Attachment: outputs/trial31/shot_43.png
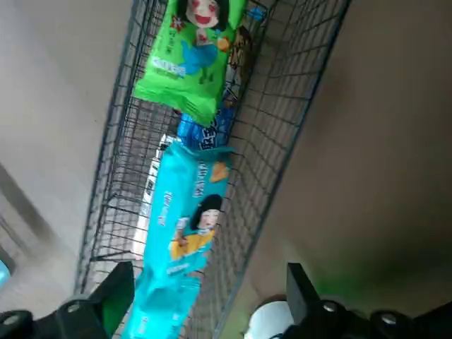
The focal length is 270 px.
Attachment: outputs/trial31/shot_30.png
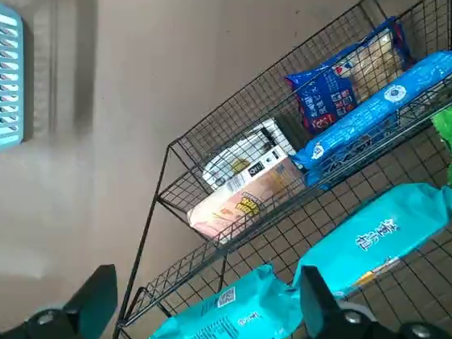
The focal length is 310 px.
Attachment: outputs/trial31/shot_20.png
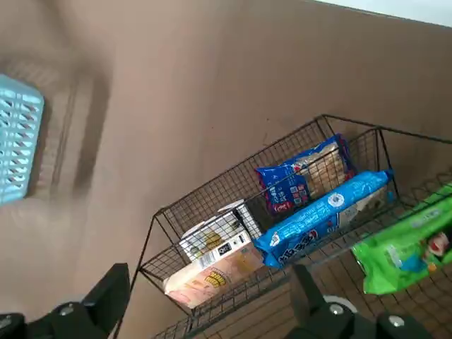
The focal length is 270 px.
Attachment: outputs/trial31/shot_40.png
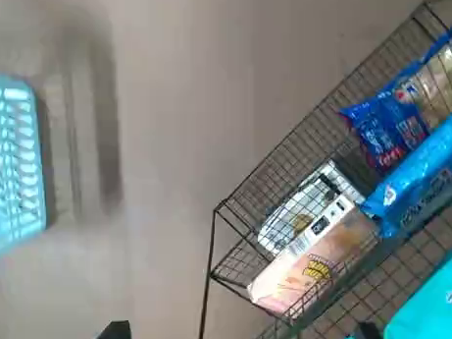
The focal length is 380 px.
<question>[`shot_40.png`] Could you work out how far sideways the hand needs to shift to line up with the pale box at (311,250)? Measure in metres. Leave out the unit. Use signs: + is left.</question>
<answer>-0.055</answer>
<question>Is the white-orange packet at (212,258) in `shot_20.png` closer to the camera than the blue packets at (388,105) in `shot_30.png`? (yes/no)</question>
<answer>no</answer>
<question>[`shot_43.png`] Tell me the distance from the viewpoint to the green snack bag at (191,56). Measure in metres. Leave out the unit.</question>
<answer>0.164</answer>
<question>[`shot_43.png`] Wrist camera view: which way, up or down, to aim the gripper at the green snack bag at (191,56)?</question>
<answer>up</answer>
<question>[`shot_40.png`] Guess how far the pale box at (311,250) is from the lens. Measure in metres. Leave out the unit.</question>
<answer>0.408</answer>
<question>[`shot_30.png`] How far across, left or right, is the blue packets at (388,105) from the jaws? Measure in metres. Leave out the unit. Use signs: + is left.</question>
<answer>-0.193</answer>
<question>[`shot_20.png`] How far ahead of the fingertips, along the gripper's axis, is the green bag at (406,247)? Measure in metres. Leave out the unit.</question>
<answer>0.059</answer>
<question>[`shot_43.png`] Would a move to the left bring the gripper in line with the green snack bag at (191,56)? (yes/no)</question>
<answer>yes</answer>
